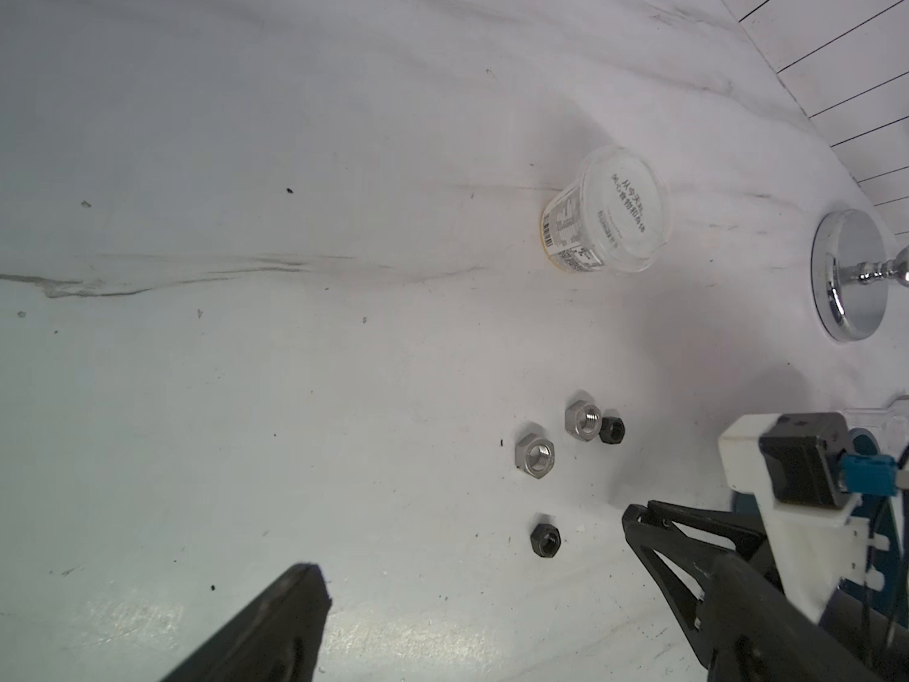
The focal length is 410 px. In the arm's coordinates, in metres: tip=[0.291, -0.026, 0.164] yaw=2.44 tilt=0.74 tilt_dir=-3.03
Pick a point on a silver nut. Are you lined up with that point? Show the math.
Silver nut: at (536, 450)
Where the gripper would land, going straight down: (359, 455)
Offset right in the image ~ 0.114 m
Offset up in the image ~ -0.010 m
Image right, in the arm's axes = (cos(yaw), sin(yaw)) = (cos(2.44), sin(2.44)) = (-0.764, 0.645)
Image up, in the arm's axes = (-sin(yaw), cos(yaw)) = (-0.645, -0.764)
Move = offset right * image right + offset up * image up = 0.114 * (-0.764, 0.645) + (-0.010) * (-0.645, -0.764) = (-0.081, 0.081) m
Goal = tip + move = (0.291, -0.026) + (-0.081, 0.081) = (0.210, 0.055) m
Distance to move = sqrt((-0.081)**2 + 0.081**2) = 0.115 m
Lined up (within 0.02 m)? 0.115 >= 0.02, so no
